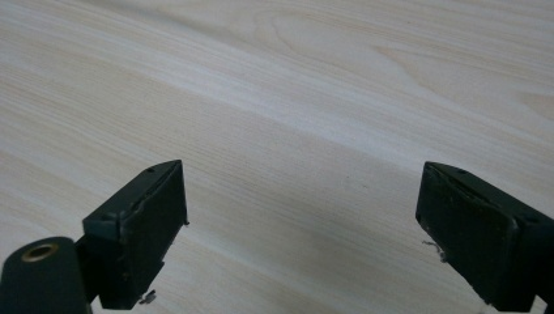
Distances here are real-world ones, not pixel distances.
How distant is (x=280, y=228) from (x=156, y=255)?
0.085m

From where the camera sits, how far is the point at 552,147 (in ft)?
0.498

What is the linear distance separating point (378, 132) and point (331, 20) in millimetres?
85

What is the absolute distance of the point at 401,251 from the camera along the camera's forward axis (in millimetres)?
143

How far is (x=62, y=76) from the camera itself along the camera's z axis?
0.650 feet

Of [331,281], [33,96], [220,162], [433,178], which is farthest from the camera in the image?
[33,96]

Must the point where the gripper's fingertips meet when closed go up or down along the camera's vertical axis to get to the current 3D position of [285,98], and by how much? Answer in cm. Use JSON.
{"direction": "up", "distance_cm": 4.2}

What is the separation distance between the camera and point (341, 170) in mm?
158

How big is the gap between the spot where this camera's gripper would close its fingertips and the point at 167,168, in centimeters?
5.0

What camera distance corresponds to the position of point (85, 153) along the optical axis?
17.8 cm

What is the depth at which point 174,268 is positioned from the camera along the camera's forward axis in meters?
0.151

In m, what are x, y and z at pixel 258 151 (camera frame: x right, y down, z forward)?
(-0.011, -0.003, 0.167)

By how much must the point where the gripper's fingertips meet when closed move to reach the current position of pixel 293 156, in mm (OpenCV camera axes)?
(1, -7, 51)

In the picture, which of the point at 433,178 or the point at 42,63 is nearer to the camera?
the point at 433,178

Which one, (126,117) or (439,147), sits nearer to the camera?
(439,147)

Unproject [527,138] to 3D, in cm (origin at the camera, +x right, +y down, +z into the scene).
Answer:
(13.7, -1.0, 15.4)

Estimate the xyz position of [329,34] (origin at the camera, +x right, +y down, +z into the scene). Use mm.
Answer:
(35, -80, 187)

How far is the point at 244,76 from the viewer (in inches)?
7.22

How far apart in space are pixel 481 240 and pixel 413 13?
0.168 metres

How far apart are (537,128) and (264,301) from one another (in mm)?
174

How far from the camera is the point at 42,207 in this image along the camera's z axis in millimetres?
170

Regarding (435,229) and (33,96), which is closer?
(435,229)

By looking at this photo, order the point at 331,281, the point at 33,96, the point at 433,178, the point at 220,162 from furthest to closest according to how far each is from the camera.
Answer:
the point at 33,96 → the point at 220,162 → the point at 331,281 → the point at 433,178

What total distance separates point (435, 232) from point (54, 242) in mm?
100

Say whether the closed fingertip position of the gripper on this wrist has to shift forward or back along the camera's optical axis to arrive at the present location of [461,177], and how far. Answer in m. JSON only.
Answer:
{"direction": "back", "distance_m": 0.033}

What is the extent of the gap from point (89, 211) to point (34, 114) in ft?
0.280

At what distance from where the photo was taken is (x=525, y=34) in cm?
17.3
